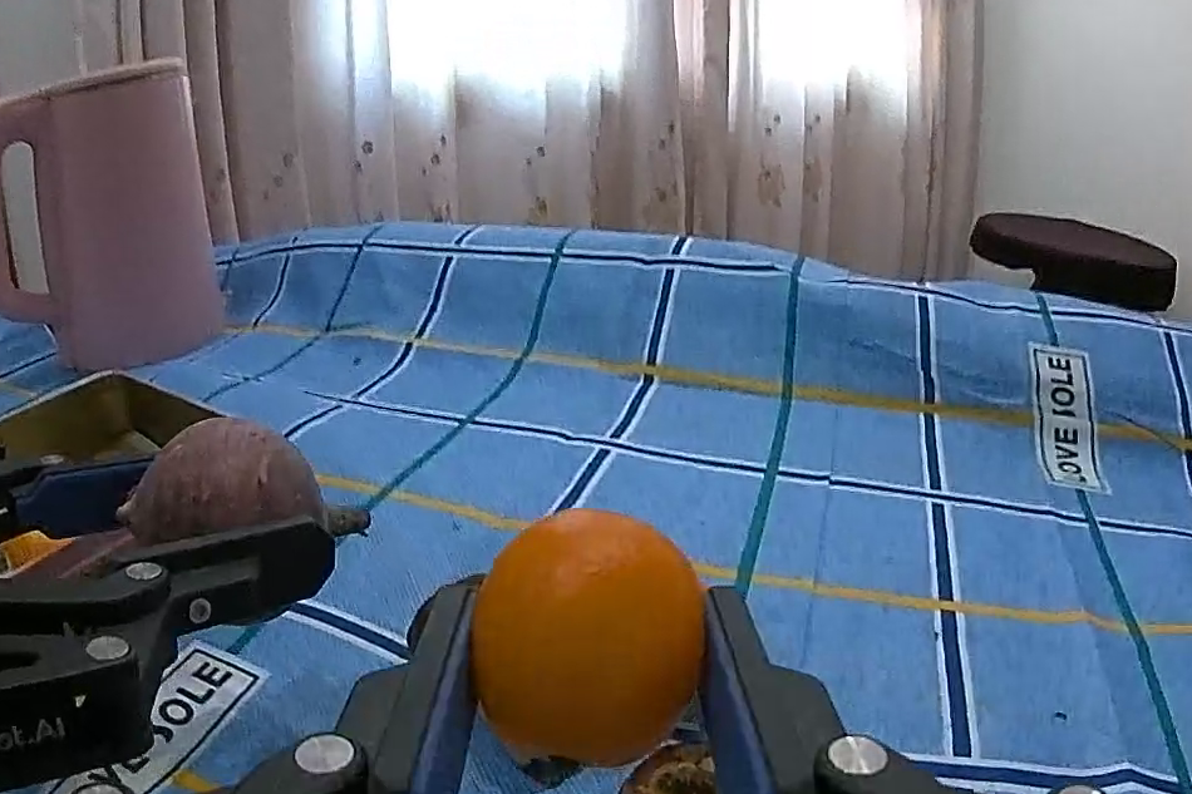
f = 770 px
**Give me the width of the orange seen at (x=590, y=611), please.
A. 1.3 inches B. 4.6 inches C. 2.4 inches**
A

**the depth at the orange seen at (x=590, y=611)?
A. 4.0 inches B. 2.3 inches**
A

